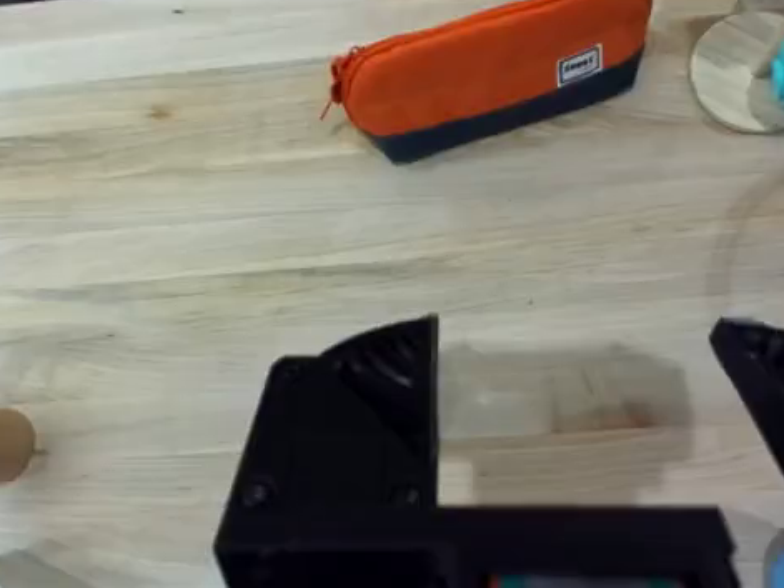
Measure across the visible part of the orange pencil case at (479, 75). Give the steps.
Real size ≈ 23.4 cm
Endpoints: (347, 115), (650, 24)
Size in the image = sqrt((650 - 347)^2 + (115 - 24)^2) = 316 px
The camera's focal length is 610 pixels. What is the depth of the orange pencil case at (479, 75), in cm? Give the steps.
Distance from the camera = focal length * real size / size in the image = 610 * 23.4 / 316 = 45.2 cm
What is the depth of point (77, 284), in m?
0.504
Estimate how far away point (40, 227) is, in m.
0.521
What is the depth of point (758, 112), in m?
0.466
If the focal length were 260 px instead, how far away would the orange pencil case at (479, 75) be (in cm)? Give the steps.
Distance from the camera = focal length * real size / size in the image = 260 * 23.4 / 316 = 19.3 cm
